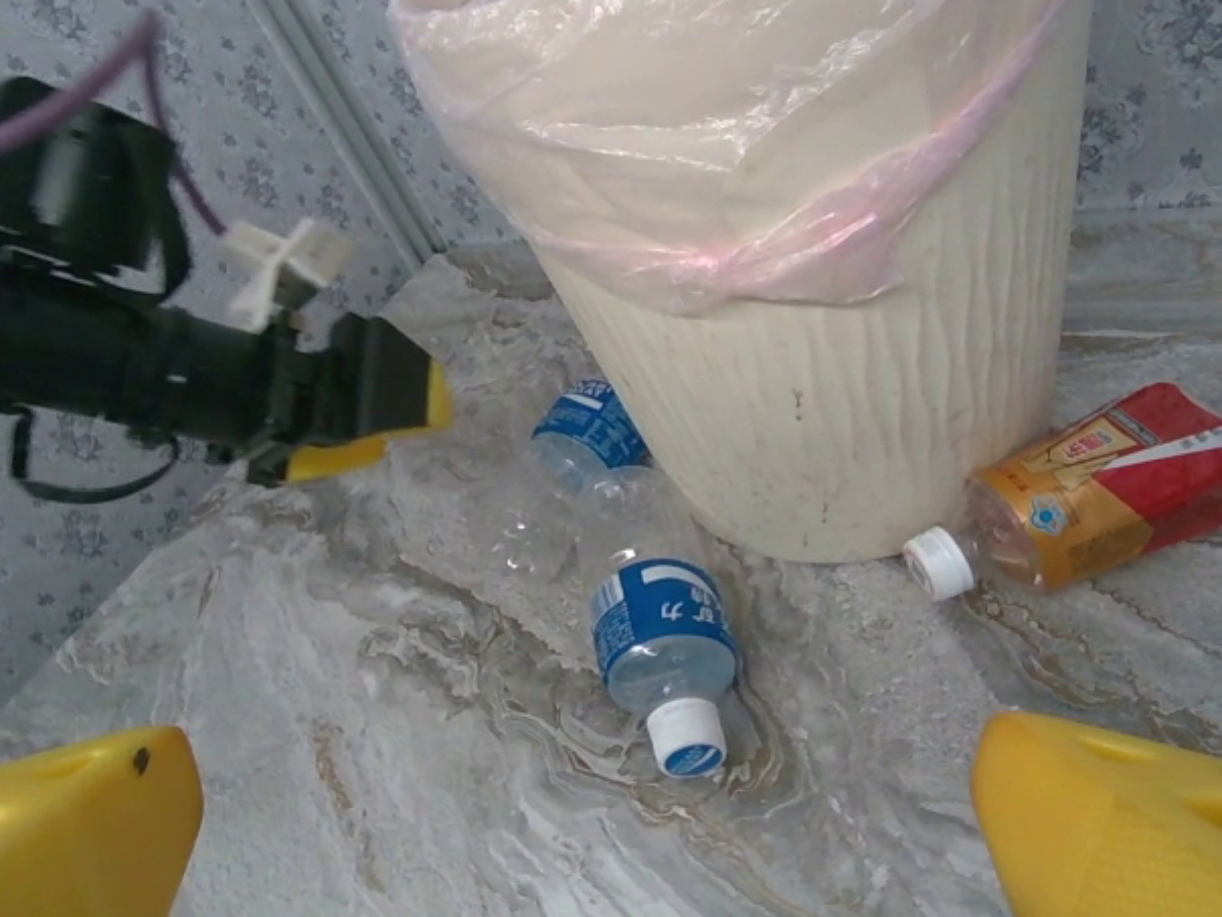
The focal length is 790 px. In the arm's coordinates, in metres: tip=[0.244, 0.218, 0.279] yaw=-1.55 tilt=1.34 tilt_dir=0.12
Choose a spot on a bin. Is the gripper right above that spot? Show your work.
Bin: at (788, 187)
Spot straight below the gripper: below the image
Gap right in the image ~ 0.058 m
Gap up in the image ~ 0.189 m
Image right, in the arm's axes = (cos(yaw), sin(yaw)) = (cos(-1.55), sin(-1.55)) = (0.021, -1.000)
Image up, in the arm's axes = (-sin(yaw), cos(yaw)) = (1.000, 0.021)
Move = gap right * image right + gap up * image up = 0.058 * (0.021, -1.000) + 0.189 * (1.000, 0.021) = (0.190, -0.054) m
New position = tip + move = (0.244, 0.218) + (0.190, -0.054) = (0.434, 0.164) m
Distance to move = sqrt(0.190**2 + (-0.054)**2) = 0.198 m
Lined up (within 0.02 m)? 0.198 >= 0.02, so no
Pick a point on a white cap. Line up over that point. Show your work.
White cap: at (684, 731)
Spot straight below the gripper: below the image
Gap right in the image ~ -0.042 m
Gap up in the image ~ 0.130 m
Image right, in the arm's axes = (cos(yaw), sin(yaw)) = (cos(-1.55), sin(-1.55)) = (0.021, -1.000)
Image up, in the arm's axes = (-sin(yaw), cos(yaw)) = (1.000, 0.021)
Move = gap right * image right + gap up * image up = -0.042 * (0.021, -1.000) + 0.130 * (1.000, 0.021) = (0.129, 0.045) m
New position = tip + move = (0.244, 0.218) + (0.129, 0.045) = (0.373, 0.263) m
Distance to move = sqrt(0.129**2 + 0.045**2) = 0.137 m
Lined up before moving (within 0.02 m)? 0.137 >= 0.02, so no
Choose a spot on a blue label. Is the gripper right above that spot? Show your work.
Blue label: at (652, 600)
Spot straight below the gripper: below the image
Gap right in the image ~ -0.044 m
Gap up in the image ~ 0.184 m
Image right, in the arm's axes = (cos(yaw), sin(yaw)) = (cos(-1.55), sin(-1.55)) = (0.021, -1.000)
Image up, in the arm's axes = (-sin(yaw), cos(yaw)) = (1.000, 0.021)
Move = gap right * image right + gap up * image up = -0.044 * (0.021, -1.000) + 0.184 * (1.000, 0.021) = (0.183, 0.048) m
New position = tip + move = (0.244, 0.218) + (0.183, 0.048) = (0.427, 0.266) m
Distance to move = sqrt(0.183**2 + 0.048**2) = 0.189 m
Lined up (within 0.02 m)? 0.189 >= 0.02, so no
